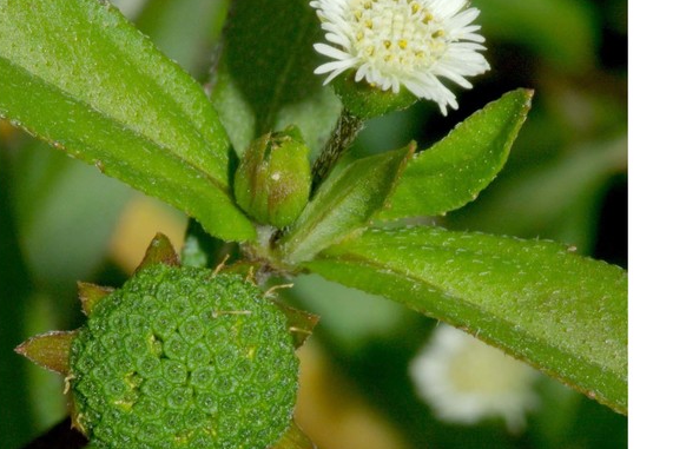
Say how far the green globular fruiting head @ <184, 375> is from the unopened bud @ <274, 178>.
about 0.009 meters
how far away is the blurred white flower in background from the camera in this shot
about 0.117 meters
